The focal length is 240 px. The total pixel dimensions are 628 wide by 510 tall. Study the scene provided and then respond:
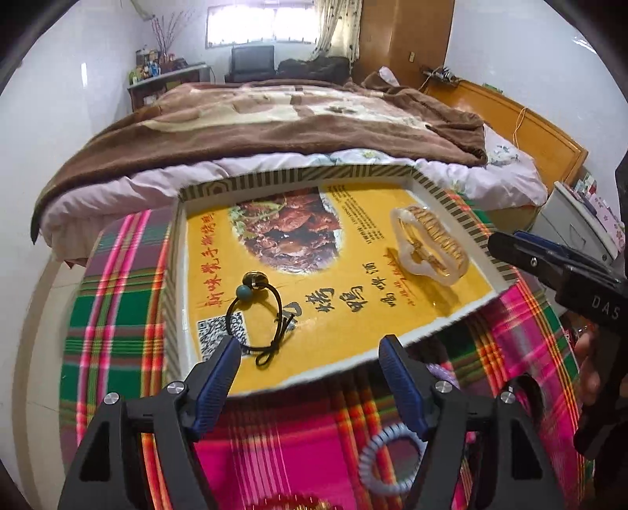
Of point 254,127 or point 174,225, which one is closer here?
point 174,225

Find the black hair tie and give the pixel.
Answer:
[257, 314]

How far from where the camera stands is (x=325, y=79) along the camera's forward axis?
1.649 meters

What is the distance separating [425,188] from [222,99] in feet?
3.031

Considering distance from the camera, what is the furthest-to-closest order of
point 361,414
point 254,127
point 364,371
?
point 254,127
point 364,371
point 361,414

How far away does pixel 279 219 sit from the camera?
253 millimetres

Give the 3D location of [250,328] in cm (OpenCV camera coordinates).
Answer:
(-4.6, 4.0, 17.4)

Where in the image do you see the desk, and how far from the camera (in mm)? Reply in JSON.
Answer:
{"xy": [114, 306], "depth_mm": 171}

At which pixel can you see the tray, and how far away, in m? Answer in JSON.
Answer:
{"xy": [298, 179], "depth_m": 0.282}

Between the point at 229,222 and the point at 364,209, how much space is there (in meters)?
0.157

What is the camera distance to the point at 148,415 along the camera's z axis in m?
0.058

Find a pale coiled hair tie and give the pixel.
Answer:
[387, 461]

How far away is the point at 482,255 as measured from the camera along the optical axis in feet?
0.769

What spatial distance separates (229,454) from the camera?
117 mm

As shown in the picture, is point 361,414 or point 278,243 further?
point 278,243

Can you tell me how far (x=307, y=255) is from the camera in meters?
0.223

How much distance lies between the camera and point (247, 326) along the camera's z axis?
175 millimetres

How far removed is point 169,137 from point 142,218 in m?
0.430

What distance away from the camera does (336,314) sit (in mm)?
188

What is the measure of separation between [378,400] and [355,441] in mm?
34

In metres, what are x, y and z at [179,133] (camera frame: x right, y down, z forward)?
(-0.369, -0.396, 0.521)
